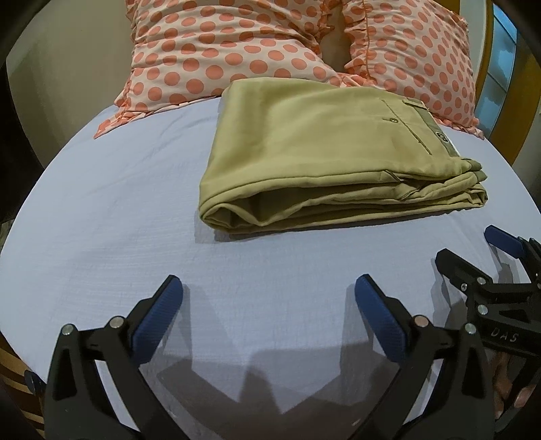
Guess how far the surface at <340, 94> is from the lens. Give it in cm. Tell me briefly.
Roughly 22.4 centimeters from the viewpoint.

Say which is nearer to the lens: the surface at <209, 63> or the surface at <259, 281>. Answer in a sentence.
That would be the surface at <259, 281>.

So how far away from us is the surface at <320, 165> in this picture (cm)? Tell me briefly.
Roughly 12.2 centimeters from the viewpoint.

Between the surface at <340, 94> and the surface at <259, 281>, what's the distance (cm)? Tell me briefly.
Close to 24.9 centimeters.

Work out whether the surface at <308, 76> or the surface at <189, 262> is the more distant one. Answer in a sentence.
The surface at <308, 76> is further.

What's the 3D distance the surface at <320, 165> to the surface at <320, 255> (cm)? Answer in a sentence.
My estimate is 5.6 centimeters.

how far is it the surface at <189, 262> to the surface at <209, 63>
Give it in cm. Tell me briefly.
Straight line: 31.8 centimeters.

